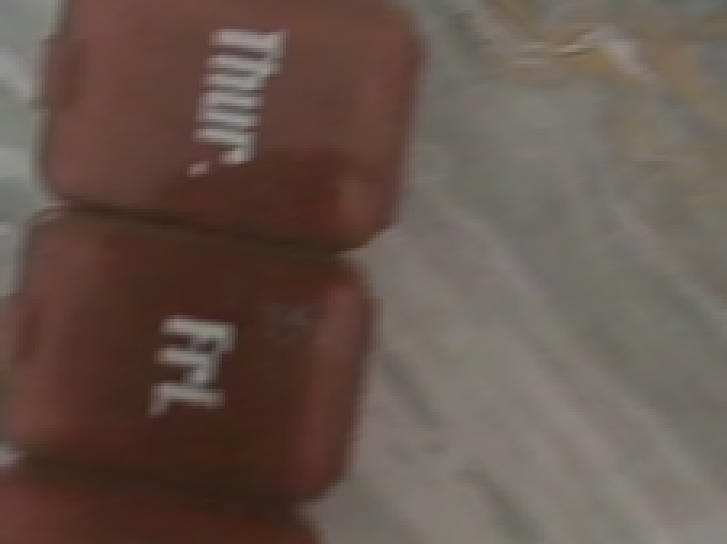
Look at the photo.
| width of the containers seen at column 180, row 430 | 28 mm |
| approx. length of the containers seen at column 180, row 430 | 40 mm |
